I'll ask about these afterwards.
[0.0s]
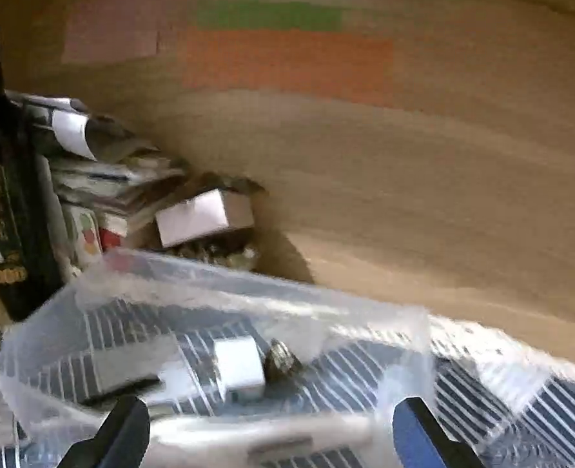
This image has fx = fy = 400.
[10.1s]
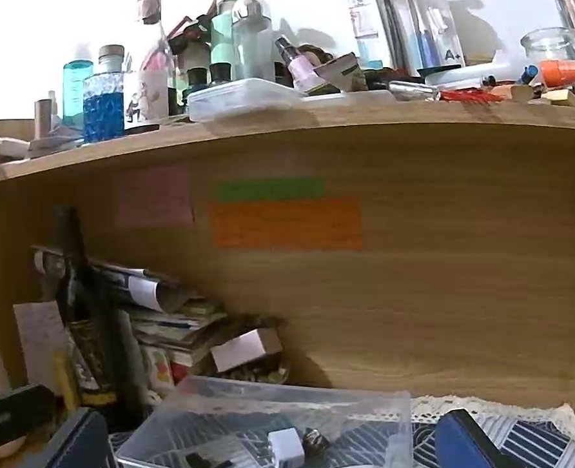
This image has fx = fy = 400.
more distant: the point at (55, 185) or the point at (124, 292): The point at (55, 185).
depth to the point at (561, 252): 40.1 centimeters.
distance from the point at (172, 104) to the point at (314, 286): 28.7 centimeters.
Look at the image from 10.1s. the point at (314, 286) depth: 51.2 centimeters.
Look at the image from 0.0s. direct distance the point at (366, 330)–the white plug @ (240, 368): 12.6 centimeters.
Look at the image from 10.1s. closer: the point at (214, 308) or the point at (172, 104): The point at (172, 104).
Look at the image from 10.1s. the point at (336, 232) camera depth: 49.2 centimeters.
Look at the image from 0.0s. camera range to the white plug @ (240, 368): 25.7 centimeters.
